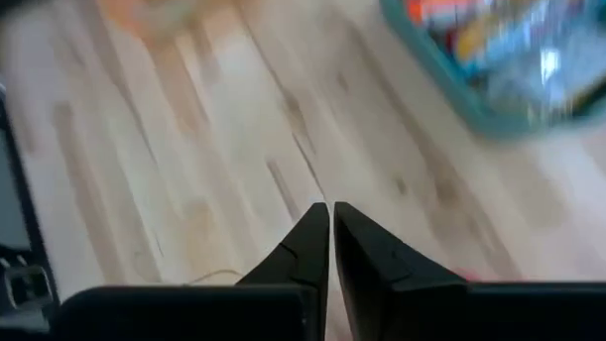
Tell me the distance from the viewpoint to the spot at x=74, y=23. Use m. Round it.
Close to 0.48 metres.

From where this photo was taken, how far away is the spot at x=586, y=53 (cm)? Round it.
Estimated at 26 centimetres.

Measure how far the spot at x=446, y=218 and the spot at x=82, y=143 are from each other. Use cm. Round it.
Roughly 48 centimetres.

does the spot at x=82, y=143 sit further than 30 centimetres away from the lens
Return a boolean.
True

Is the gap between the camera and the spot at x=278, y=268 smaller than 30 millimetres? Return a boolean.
False

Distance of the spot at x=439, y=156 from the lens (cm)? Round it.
Estimated at 35 centimetres.

